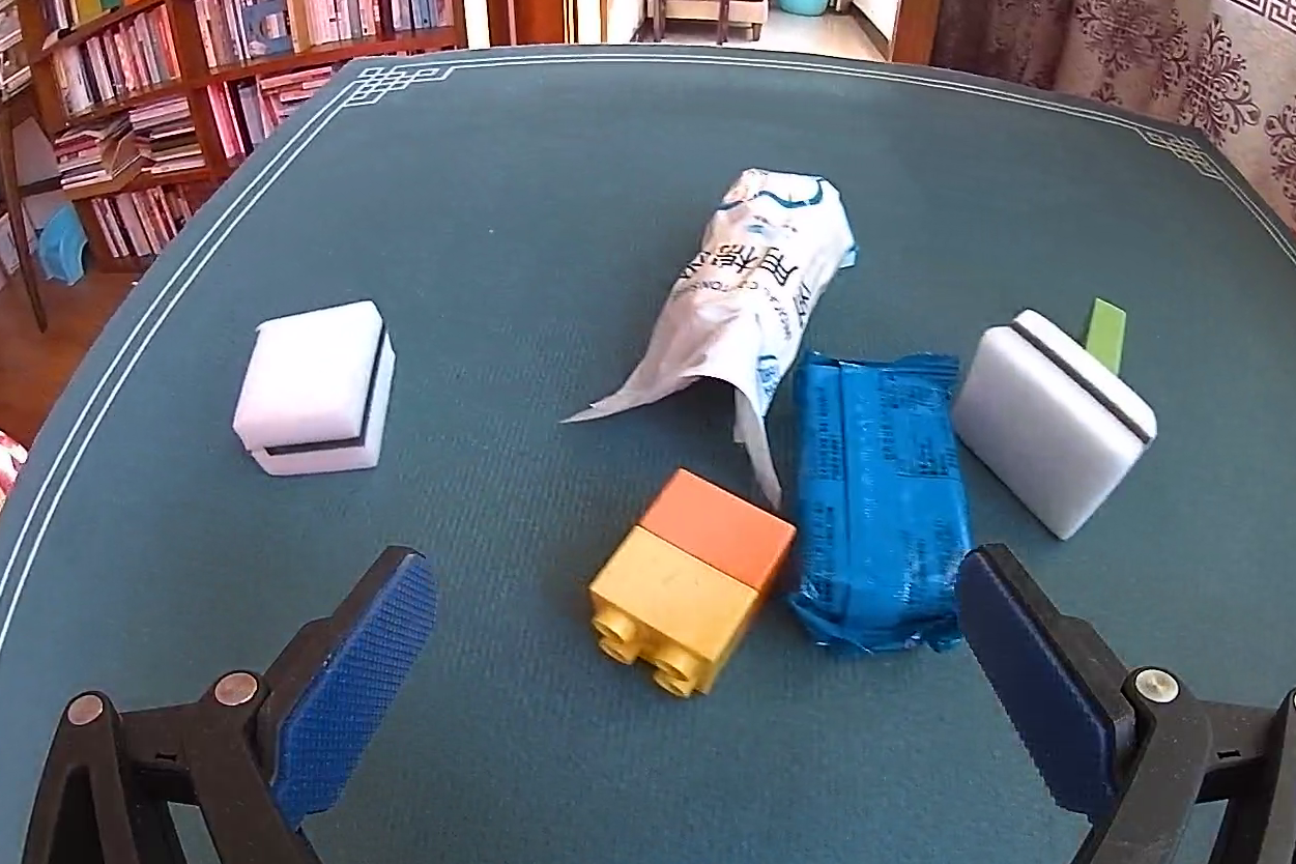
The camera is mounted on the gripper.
In terms of real-world dimensions, which object is larger, the blue cracker packet or the yellow-and-orange block at [674, 598]?
[A] the yellow-and-orange block
[B] the blue cracker packet
B
Direction check: does moving the blue cracker packet to the yellow-and-orange block at [674, 598] mean going left or right in the image?
[A] right
[B] left
B
To reach the yellow-and-orange block at [674, 598], which way would the white sponge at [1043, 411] need to slide across the image, right or left?
[A] right
[B] left
B
The white sponge is the goal: which vertical direction on screen gets the yellow-and-orange block at [674, 598] there?
[A] up
[B] down
A
To drag the white sponge across to the blue cracker packet, does it go up or down in the image?
[A] up
[B] down
B
